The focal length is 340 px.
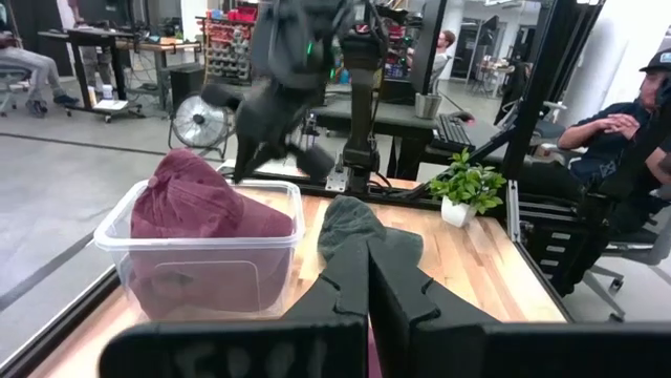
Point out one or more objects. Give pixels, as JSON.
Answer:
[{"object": "clear bin", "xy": [211, 277]}]

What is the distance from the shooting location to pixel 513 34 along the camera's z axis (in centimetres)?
394.4

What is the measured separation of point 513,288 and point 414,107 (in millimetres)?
804

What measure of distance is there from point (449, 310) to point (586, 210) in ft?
3.359

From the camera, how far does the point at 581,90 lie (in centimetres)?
357.1

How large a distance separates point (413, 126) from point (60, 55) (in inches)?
171.25

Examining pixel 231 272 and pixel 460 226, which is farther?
pixel 460 226

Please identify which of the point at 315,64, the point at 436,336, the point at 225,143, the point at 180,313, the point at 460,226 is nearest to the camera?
the point at 436,336

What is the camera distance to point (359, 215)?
697 millimetres

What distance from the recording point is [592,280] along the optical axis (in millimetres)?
1931

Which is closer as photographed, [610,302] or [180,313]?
[180,313]

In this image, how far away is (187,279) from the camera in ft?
1.432

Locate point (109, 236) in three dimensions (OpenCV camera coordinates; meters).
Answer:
(-0.282, 0.055, 0.414)

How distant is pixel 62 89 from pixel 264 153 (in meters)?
4.361

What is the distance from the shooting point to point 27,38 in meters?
3.522

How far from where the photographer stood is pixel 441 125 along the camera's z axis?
1239 mm

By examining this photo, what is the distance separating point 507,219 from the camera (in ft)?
2.606

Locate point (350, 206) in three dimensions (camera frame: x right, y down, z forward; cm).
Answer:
(2.6, 2.9, 72.0)
